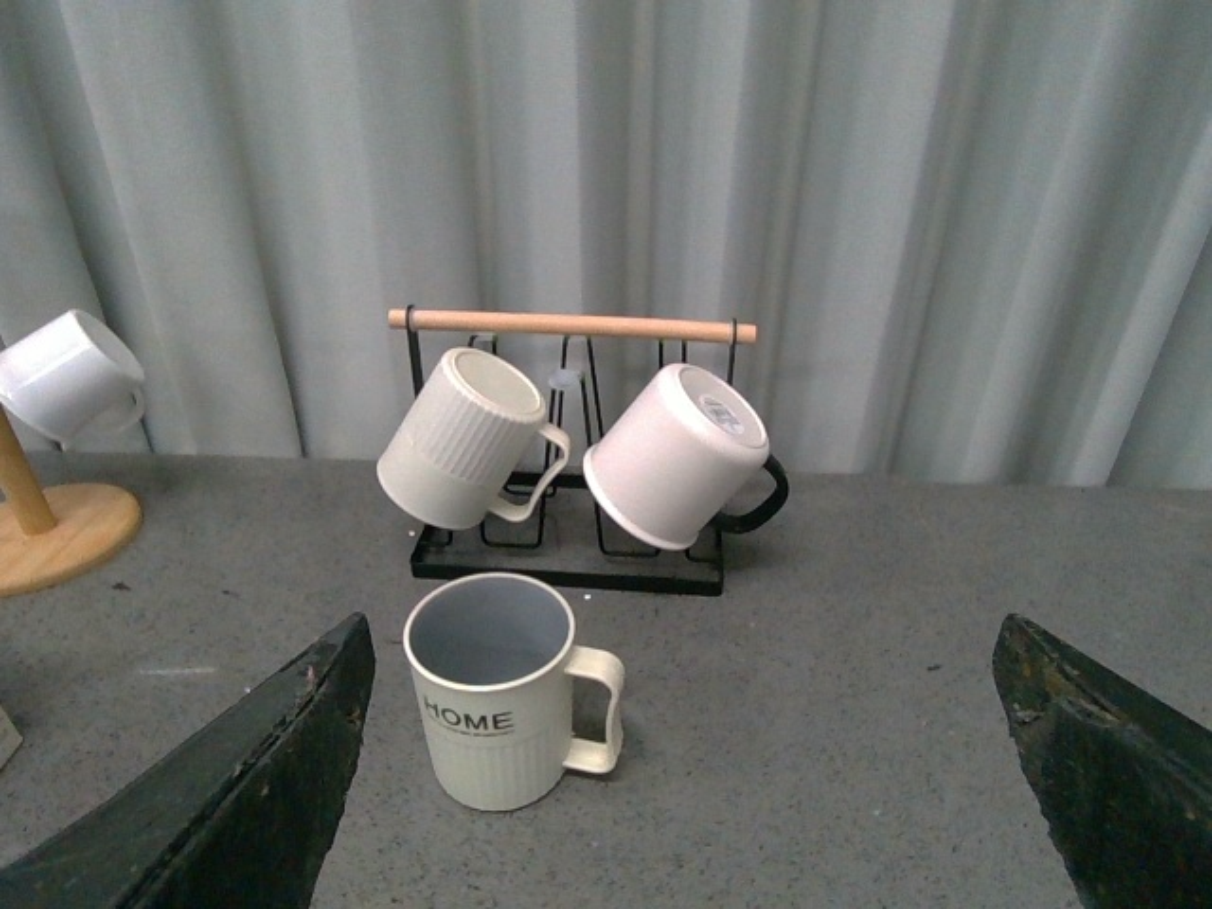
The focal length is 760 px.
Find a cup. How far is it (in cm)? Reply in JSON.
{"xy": [497, 720], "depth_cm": 34.7}
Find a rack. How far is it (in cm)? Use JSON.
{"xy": [570, 550], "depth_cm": 57.9}
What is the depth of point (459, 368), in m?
0.47
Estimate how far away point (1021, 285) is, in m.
0.60
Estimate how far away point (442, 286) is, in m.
0.62
